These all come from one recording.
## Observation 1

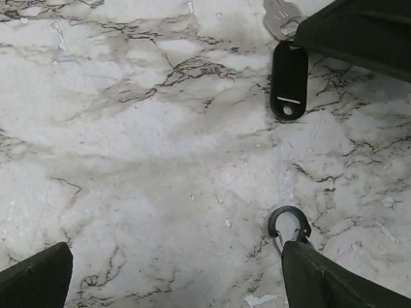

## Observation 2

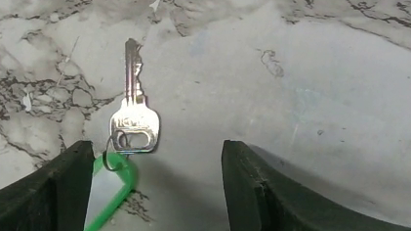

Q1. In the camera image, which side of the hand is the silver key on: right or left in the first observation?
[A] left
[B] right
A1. [B]

